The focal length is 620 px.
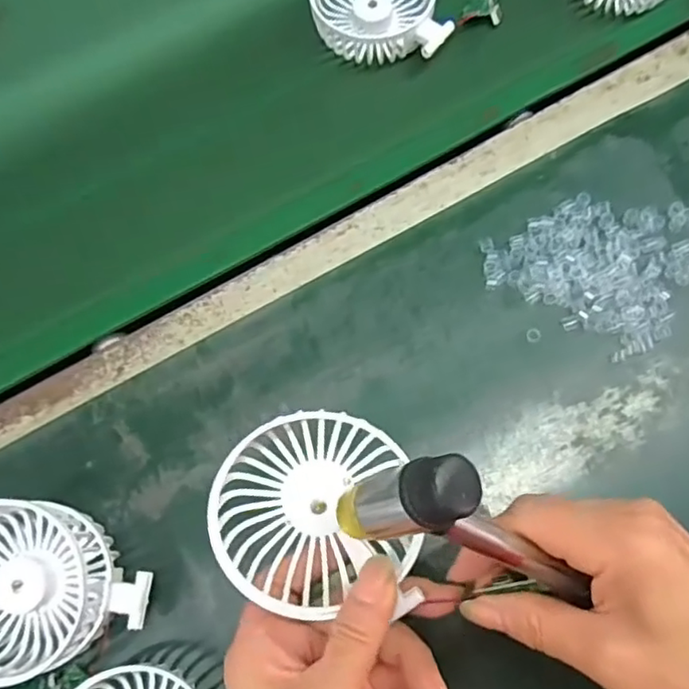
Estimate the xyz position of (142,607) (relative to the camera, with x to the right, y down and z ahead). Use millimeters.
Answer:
(-108, 142, 327)

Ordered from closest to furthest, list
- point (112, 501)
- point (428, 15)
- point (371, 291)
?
point (112, 501) → point (371, 291) → point (428, 15)

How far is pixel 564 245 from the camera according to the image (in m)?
0.405

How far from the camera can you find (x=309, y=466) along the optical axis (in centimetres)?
28.4

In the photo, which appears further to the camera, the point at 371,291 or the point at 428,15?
the point at 428,15

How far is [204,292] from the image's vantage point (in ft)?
1.378

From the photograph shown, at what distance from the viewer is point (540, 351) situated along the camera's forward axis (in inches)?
15.22

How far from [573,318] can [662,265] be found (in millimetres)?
69

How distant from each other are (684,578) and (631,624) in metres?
0.026

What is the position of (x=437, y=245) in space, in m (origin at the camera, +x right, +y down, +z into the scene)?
(0.061, -0.062, 0.414)

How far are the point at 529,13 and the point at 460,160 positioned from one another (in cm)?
13.9

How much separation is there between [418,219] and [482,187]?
0.162 feet

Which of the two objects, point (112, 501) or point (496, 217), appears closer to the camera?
point (112, 501)

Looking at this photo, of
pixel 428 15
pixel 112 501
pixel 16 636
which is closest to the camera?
pixel 16 636

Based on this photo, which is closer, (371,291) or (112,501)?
(112,501)

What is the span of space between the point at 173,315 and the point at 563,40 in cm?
34.0

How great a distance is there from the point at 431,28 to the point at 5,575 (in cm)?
43.3

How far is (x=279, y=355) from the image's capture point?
1.301 feet

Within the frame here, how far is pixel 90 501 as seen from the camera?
1.209 feet

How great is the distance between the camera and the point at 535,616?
0.775ft

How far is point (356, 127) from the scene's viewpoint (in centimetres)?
47.5

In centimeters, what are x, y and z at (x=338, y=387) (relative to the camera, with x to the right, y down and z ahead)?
(-0.3, 2.8, 38.5)

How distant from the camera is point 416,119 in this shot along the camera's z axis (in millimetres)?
463
